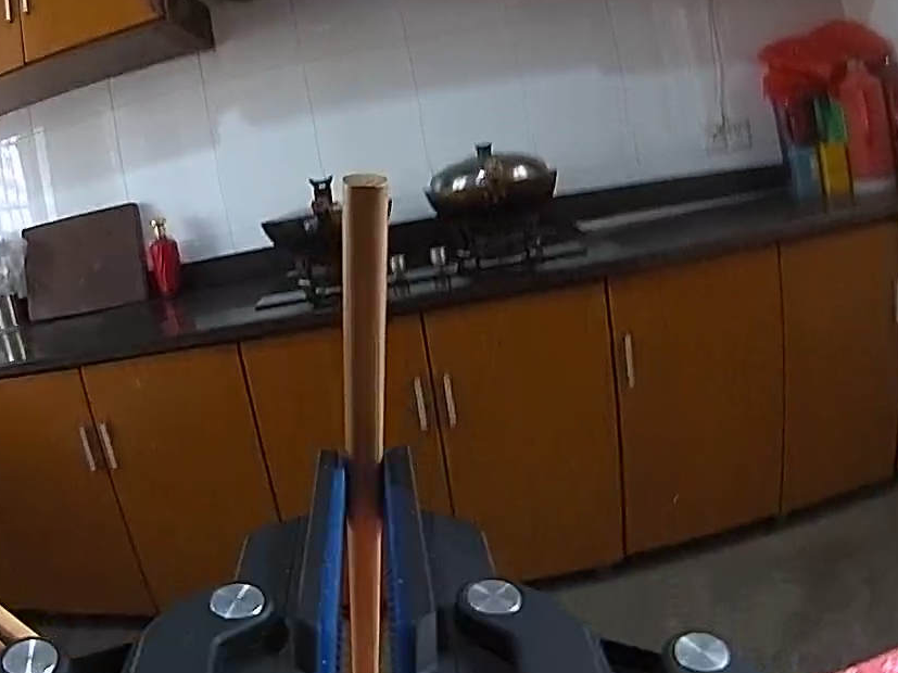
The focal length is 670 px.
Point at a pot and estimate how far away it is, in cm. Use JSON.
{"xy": [489, 180], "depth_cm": 141.0}
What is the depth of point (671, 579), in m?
1.302
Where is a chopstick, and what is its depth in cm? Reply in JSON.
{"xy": [363, 190], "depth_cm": 9.6}
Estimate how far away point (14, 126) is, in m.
1.848
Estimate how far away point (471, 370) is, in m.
1.296
